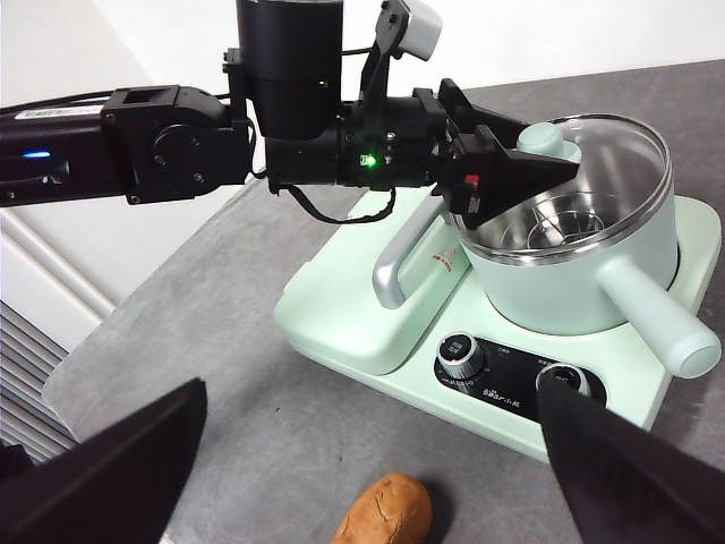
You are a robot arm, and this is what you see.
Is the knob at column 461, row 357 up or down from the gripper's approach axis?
down
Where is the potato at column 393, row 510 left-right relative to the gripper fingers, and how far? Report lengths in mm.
15 to the right
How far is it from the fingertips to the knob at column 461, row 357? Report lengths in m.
0.285
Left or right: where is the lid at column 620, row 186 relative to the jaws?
right
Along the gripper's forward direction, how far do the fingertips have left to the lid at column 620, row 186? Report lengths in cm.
28.6
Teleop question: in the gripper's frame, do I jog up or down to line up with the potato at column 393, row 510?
down
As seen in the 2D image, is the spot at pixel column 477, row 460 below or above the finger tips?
below
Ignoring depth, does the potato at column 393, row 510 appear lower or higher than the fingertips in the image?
lower
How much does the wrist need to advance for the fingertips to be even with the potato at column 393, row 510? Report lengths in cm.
17.6
